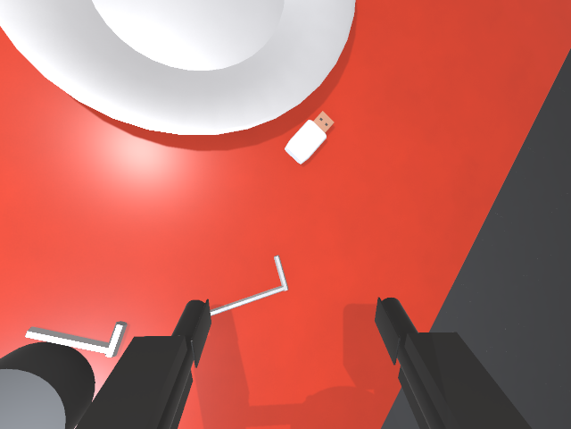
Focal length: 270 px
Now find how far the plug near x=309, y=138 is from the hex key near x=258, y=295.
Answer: about 4.5 in
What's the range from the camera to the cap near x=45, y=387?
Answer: about 5.3 in
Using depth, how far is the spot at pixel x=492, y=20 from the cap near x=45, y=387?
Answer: about 16.1 in
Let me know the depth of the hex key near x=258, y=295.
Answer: about 7.3 in
